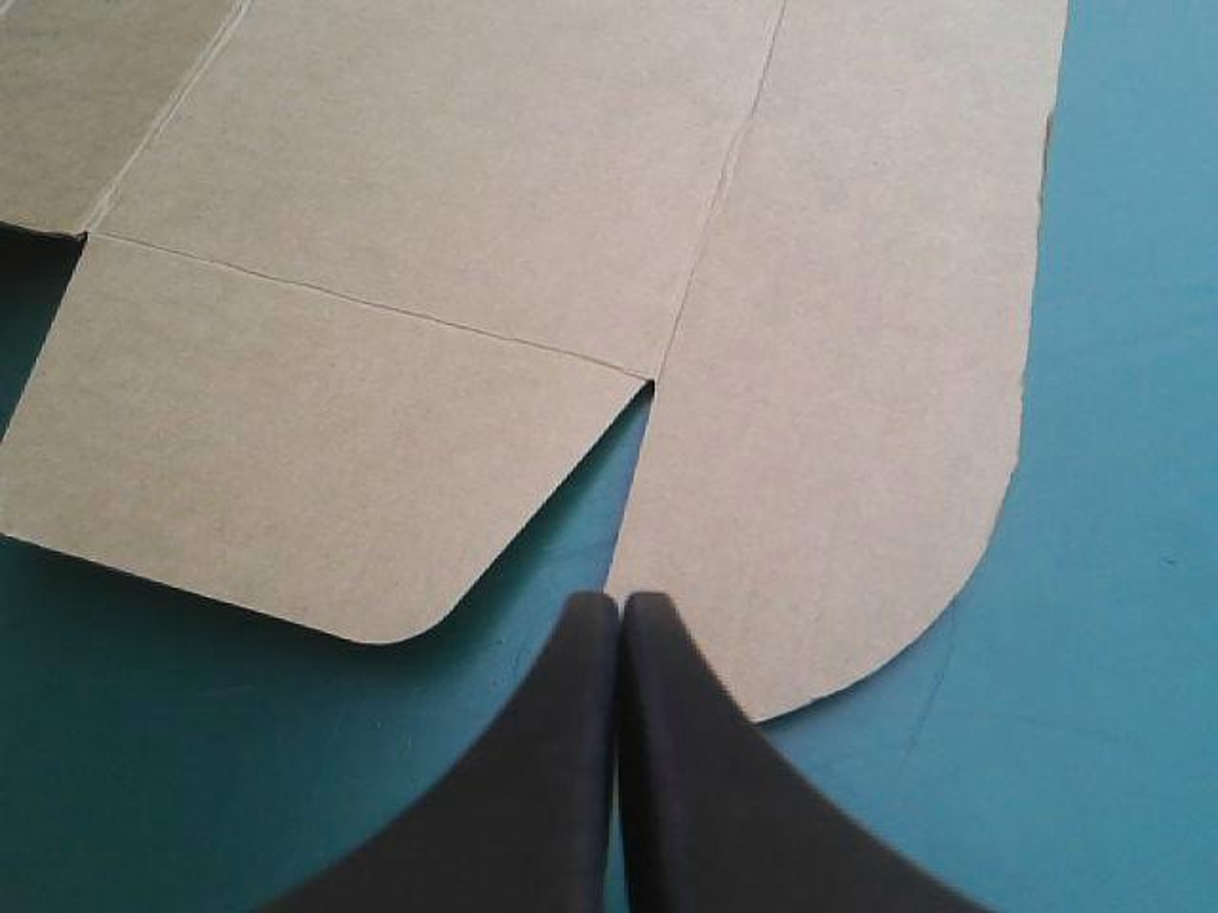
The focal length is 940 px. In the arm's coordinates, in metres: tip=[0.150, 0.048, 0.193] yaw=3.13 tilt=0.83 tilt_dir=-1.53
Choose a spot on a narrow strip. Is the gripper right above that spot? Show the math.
Narrow strip: at (857, 381)
Going straight down, the gripper lands at: (634, 752)
Gap right in the picture ~ 0.058 m
Gap up in the picture ~ 0.093 m
Picture right, in the arm's axes = (cos(yaw), sin(yaw)) = (cos(3.13), sin(3.13)) = (-1.000, 0.012)
Picture up, in the arm's axes = (-sin(yaw), cos(yaw)) = (-0.012, -1.000)
Move = gap right * picture right + gap up * picture up = 0.058 * (-1.000, 0.012) + 0.093 * (-0.012, -1.000) = (-0.059, -0.092) m
New position = tip + move = (0.150, 0.048) + (-0.059, -0.092) = (0.091, -0.044) m
Length of the move = sqrt((-0.059)**2 + (-0.092)**2) = 0.109 m
Lined up (within 0.02 m)? 0.109 >= 0.02, so no
